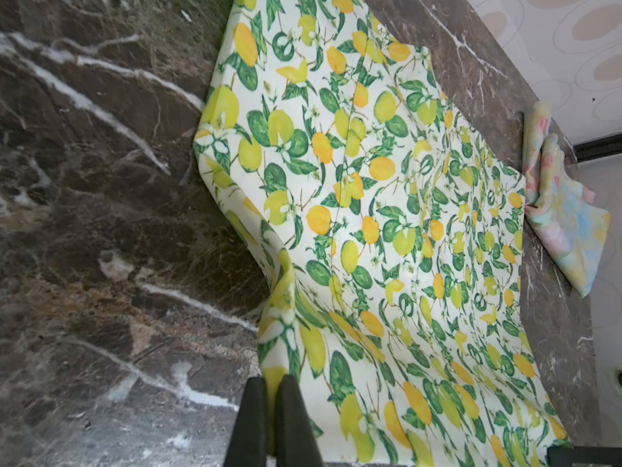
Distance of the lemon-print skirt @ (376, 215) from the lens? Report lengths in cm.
Depth: 26.4 cm.
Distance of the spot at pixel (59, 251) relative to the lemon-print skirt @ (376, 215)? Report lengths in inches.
My estimate is 8.7 in.
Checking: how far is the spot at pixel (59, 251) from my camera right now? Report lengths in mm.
The spot at pixel (59, 251) sits about 124 mm away.
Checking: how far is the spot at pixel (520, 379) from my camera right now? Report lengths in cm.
Estimated at 36.2 cm.
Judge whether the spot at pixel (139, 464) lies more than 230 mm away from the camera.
no
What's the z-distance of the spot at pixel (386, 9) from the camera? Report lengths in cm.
Roughly 32.4 cm.
